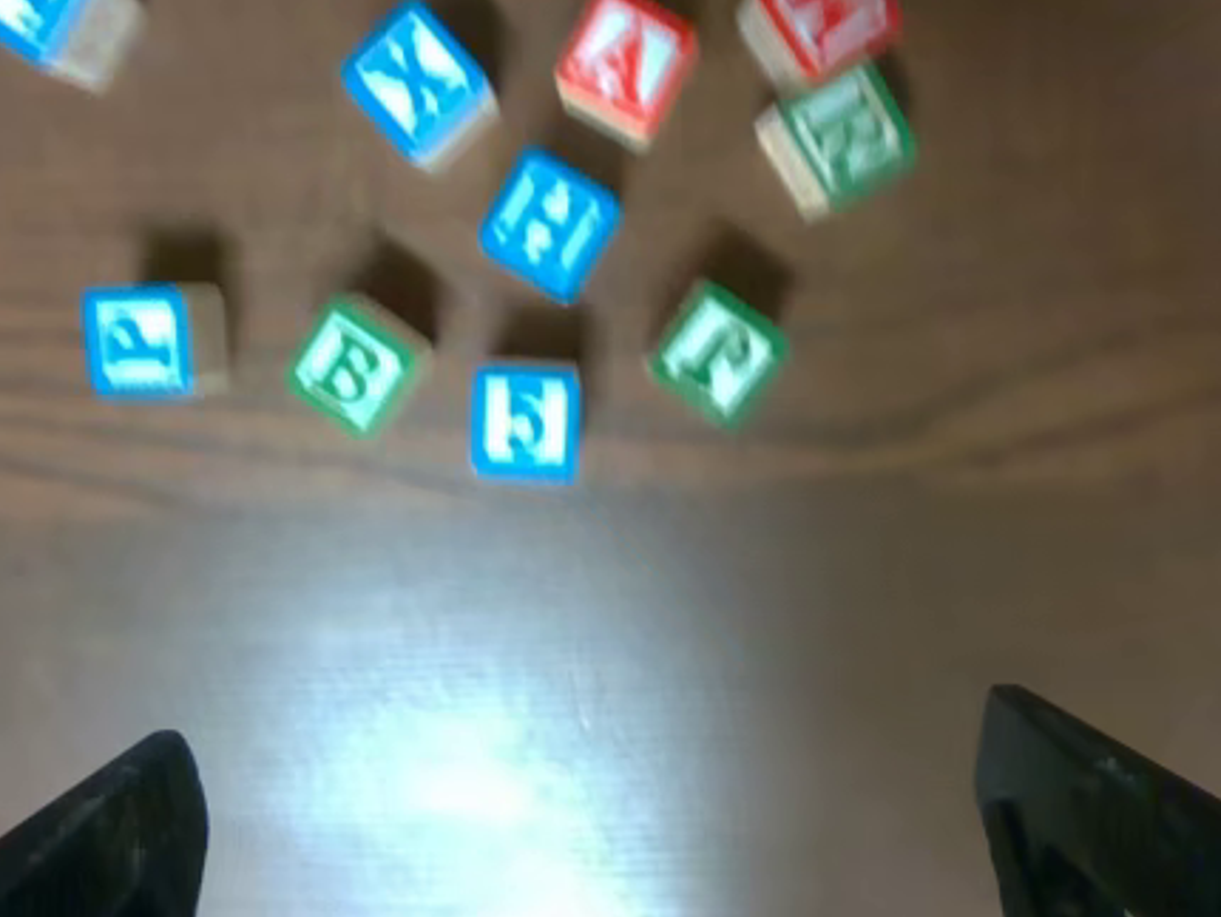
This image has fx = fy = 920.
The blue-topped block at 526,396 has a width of 3.1 cm.
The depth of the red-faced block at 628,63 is 24.6 cm.
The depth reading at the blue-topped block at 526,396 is 26.3 cm.
